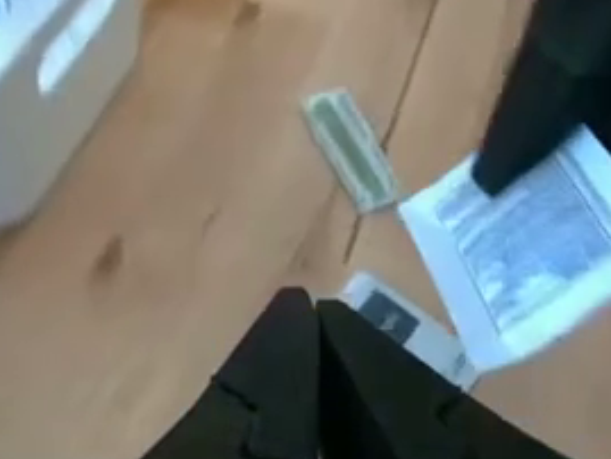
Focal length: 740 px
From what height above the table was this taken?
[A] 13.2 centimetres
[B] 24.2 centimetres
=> B
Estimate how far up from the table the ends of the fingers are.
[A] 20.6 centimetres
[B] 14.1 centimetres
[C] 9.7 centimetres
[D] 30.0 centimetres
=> B
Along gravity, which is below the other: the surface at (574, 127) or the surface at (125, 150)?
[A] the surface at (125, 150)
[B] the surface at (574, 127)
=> A
